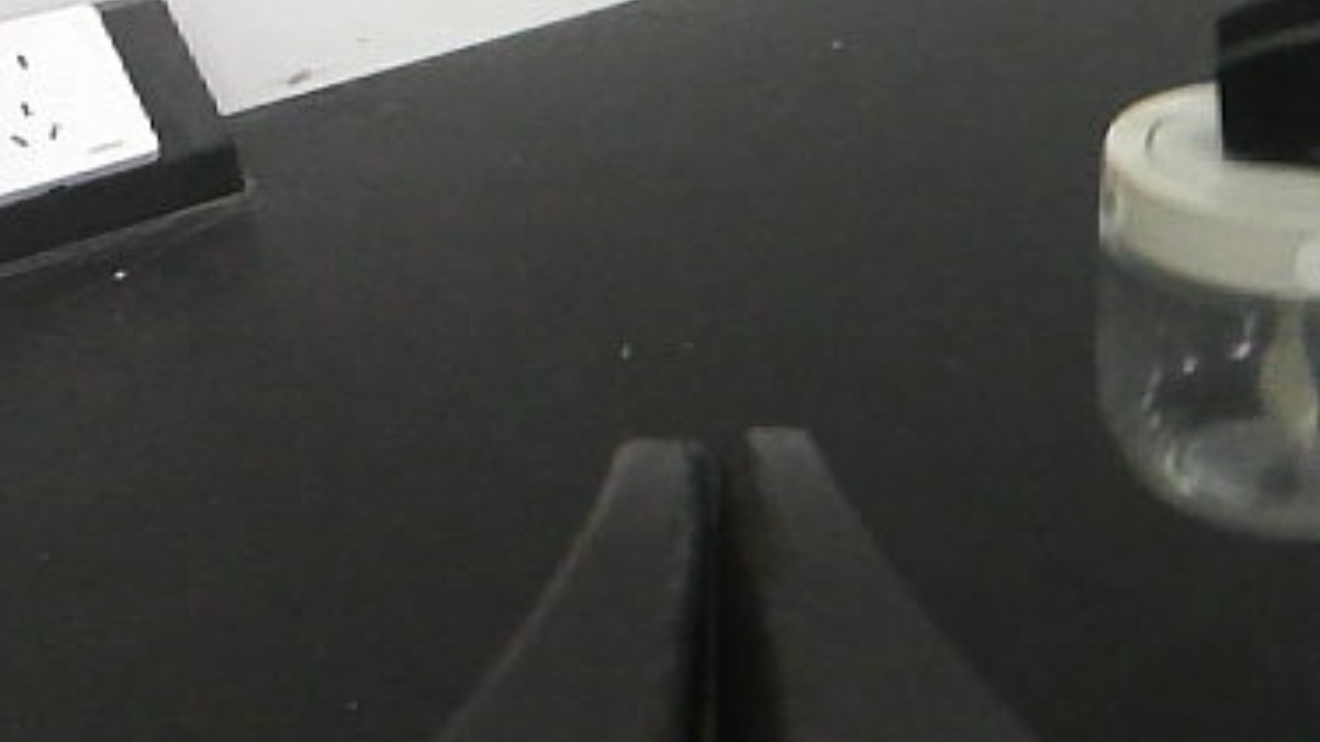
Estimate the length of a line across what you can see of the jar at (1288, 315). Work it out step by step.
True span: about 7.2 cm
Edge pixels: (1275, 533), (1297, 170)
Span in pixels = sqrt((1297 - 1275)^2 + (533 - 170)^2) = 364 px
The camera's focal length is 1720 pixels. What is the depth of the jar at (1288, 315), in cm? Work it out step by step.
Depth = focal length * true span / span in pixels = 1720 * 7.2 / 364 = 34.0 cm
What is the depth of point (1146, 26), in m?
0.82
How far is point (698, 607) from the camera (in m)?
0.10
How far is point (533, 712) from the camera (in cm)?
8.1
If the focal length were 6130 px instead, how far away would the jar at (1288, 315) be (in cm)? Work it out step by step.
Depth = focal length * true span / span in pixels = 6130 * 7.2 / 364 = 121.3 cm
